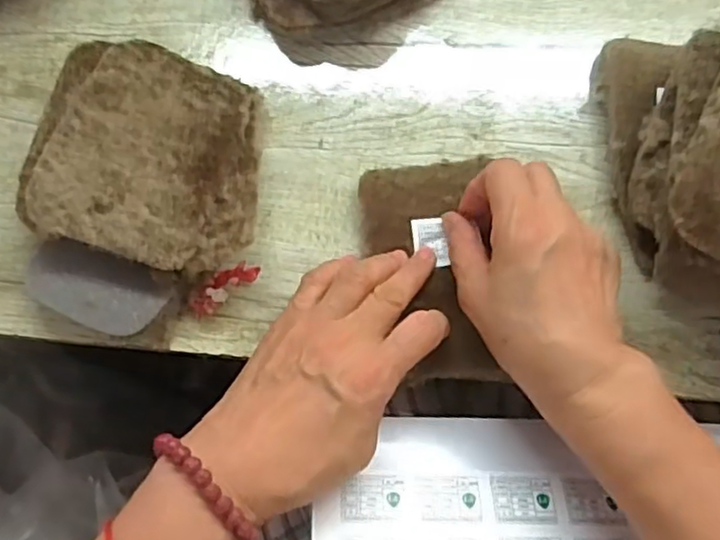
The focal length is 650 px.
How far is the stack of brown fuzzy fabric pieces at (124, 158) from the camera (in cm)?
38.4
